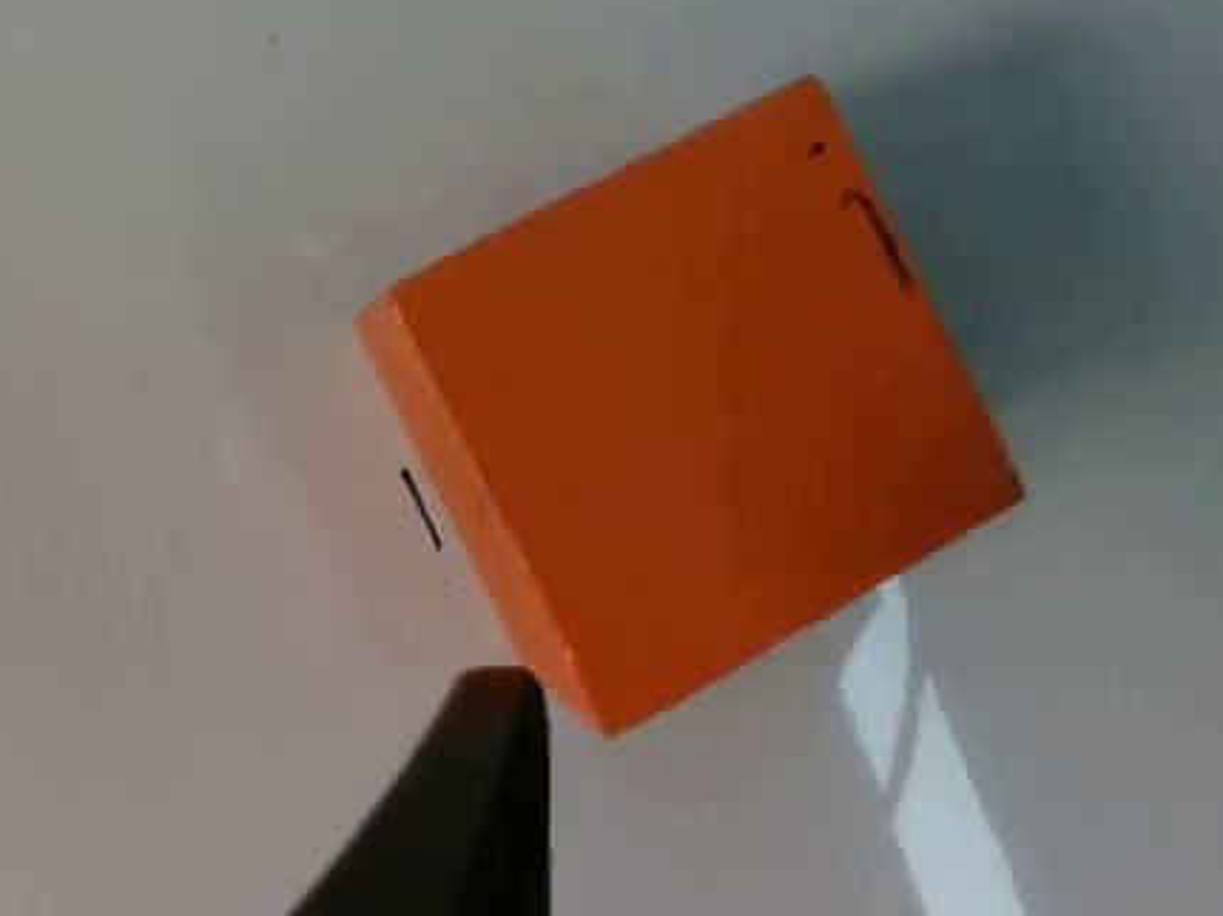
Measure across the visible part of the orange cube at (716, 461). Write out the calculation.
True size ≈ 5.0 cm
Endpoints: (581, 189), (799, 627)
Size in the image = √((799 − 581)² + (627 − 189)²) = 489 px
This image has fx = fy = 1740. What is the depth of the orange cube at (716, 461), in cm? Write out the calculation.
Distance from the camera = focal length × true size / size in the image = 1740 × 5.0 / 489 = 17.8 cm
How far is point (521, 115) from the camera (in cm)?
23.4
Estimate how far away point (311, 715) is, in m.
0.220
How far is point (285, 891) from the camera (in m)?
0.217
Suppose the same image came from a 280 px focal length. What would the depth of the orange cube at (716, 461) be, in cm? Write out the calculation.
Distance from the camera = focal length × true size / size in the image = 280 × 5.0 / 489 = 2.9 cm
